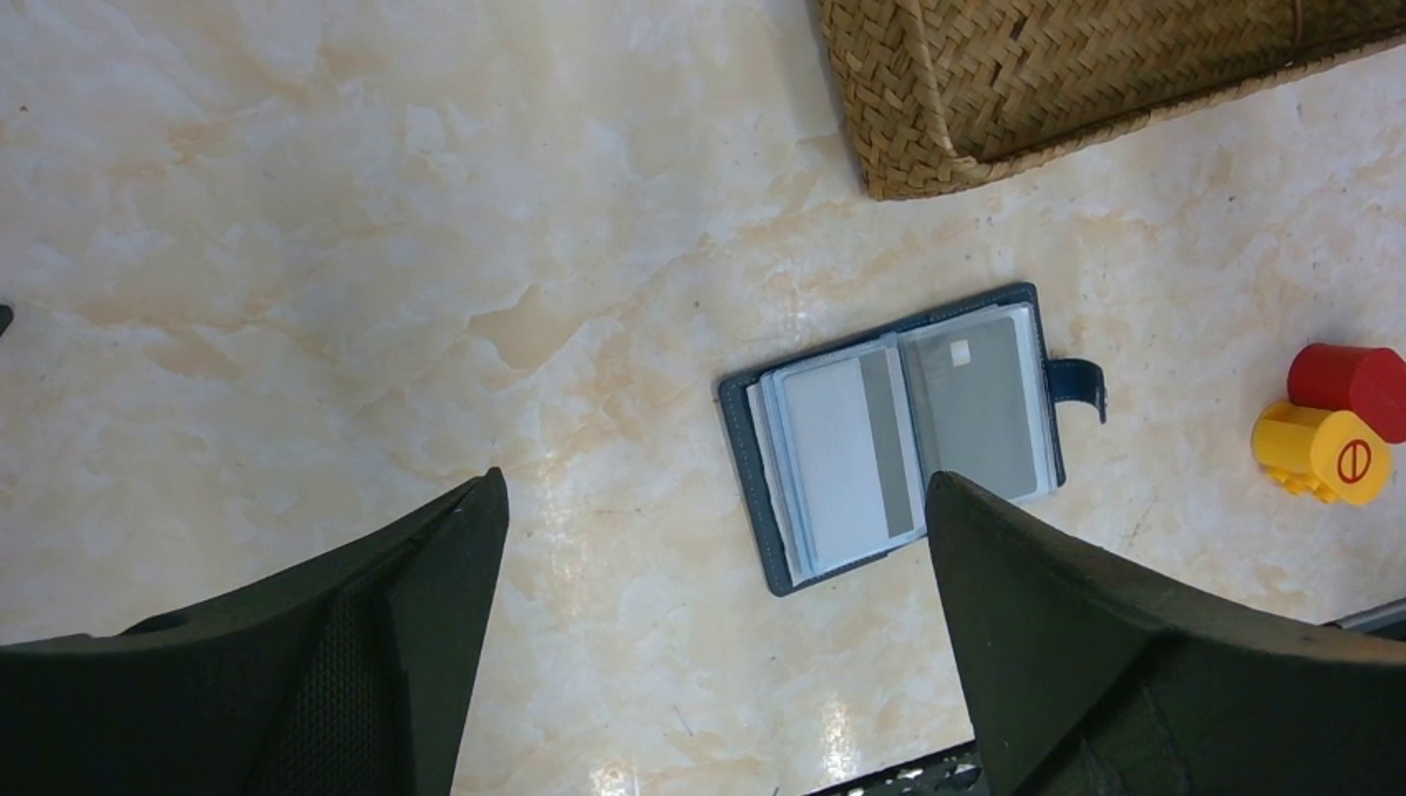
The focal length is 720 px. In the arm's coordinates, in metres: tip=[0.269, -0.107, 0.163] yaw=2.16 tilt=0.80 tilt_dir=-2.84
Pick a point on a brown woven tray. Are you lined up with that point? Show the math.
Brown woven tray: pixel (989, 83)
Where the gripper would land if lowered vertically: (612, 406)
Gap right in the picture ≈ 0.166 m
Gap up in the picture ≈ 0.139 m
Picture right, in the arm's axes = (cos(yaw), sin(yaw)) = (cos(2.16), sin(2.16)) = (-0.556, 0.831)
Picture up, in the arm's axes = (-sin(yaw), cos(yaw)) = (-0.831, -0.556)
Move = gap right * picture right + gap up * picture up = 0.166 * (-0.556, 0.831) + 0.139 * (-0.831, -0.556) = (-0.208, 0.061) m
Target = tip + move = (0.269, -0.107) + (-0.208, 0.061) = (0.061, -0.046) m
Length of the move = sqrt((-0.208)^2 + 0.061^2) = 0.217 m
Lined up (within 0.02 m)? 0.217 >= 0.02, so no
